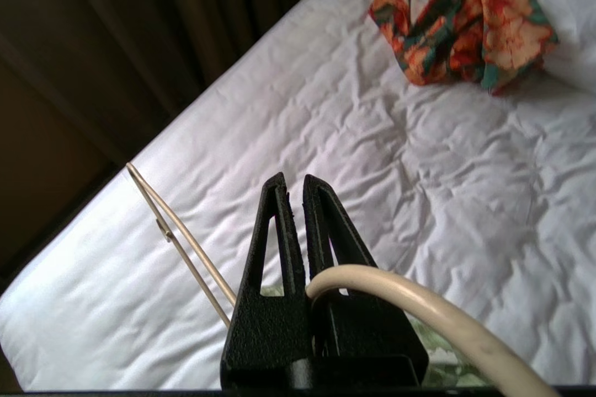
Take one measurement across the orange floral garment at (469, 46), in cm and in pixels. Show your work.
Physical span ≈ 28.7 cm
Opposite edges: (392, 46), (553, 46)
Apparent span = 553 − 392 = 161 px
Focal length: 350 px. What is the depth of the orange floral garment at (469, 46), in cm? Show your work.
Depth = focal length × physical span ÷ apparent span = 350 × 28.7 ÷ 161 = 62.4 cm
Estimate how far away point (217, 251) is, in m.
0.638
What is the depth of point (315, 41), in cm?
83.5
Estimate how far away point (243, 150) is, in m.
0.731
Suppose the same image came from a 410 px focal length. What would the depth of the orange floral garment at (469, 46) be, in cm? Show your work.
Depth = focal length × physical span ÷ apparent span = 410 × 28.7 ÷ 161 = 73.1 cm
